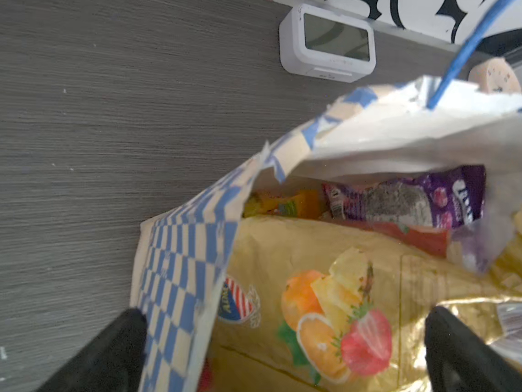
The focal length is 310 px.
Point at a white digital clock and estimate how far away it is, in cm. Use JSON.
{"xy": [327, 41], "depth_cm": 41.2}
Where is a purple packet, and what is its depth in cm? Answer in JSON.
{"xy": [425, 204], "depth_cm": 26.1}
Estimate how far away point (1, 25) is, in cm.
29.0
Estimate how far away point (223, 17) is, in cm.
40.2
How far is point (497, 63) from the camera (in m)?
0.650
